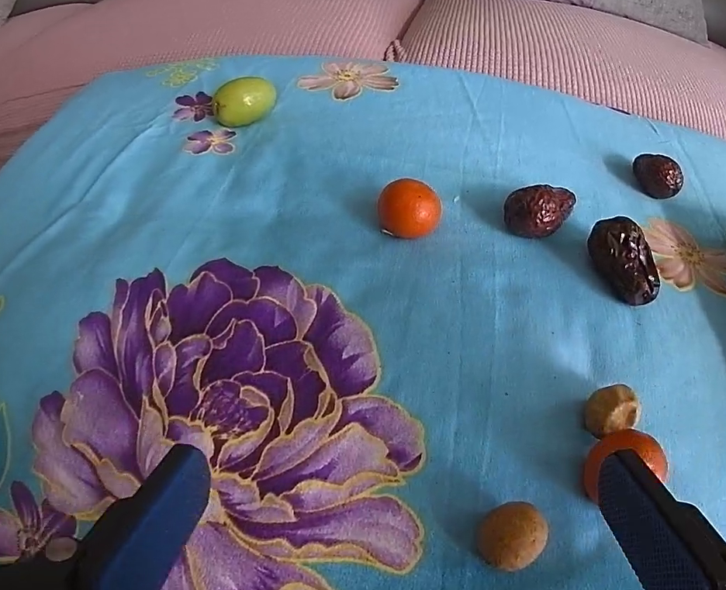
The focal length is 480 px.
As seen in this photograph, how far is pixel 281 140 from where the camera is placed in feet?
1.081

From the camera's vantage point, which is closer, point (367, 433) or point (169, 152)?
point (367, 433)

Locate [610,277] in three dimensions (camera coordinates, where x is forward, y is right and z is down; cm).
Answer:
(23.7, 13.5, -1.1)

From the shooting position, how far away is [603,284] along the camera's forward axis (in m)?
0.244

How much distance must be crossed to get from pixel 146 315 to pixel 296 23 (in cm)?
46.5

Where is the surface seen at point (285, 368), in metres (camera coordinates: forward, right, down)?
(0.209, -0.035, 0.033)

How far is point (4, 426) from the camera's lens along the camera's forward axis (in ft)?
0.579

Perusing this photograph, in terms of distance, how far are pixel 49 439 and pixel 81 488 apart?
0.030 m

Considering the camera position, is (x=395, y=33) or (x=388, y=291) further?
(x=395, y=33)

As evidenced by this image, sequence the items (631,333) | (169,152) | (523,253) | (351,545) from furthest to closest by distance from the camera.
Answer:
(169,152) > (523,253) > (631,333) > (351,545)

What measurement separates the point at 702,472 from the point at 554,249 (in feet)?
0.496

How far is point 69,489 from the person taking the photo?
16.5 cm

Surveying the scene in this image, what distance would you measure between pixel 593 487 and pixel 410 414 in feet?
0.268

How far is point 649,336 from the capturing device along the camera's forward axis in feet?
0.717

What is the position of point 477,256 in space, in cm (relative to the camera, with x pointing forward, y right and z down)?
(25.8, 6.3, -2.2)

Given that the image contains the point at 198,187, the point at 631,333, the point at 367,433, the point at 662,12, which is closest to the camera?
the point at 367,433

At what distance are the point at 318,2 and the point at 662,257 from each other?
0.570 metres

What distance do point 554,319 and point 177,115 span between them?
326mm

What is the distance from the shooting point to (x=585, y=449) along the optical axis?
0.180 m

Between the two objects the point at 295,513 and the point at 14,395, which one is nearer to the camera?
the point at 295,513

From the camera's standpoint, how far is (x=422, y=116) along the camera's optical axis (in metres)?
0.352

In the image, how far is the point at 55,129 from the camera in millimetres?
349

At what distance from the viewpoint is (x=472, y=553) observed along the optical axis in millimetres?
154
